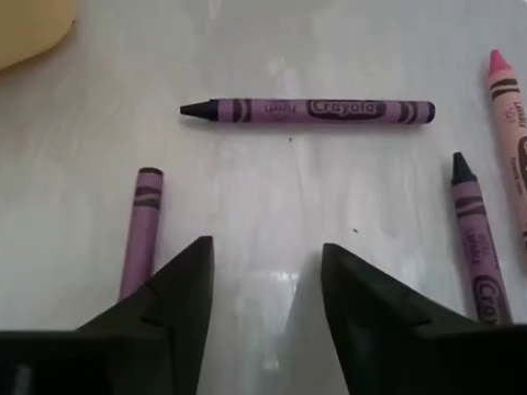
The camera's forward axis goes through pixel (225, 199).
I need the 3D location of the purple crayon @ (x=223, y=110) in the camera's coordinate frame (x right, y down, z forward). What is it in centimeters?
-0.1, -3.0, 12.1
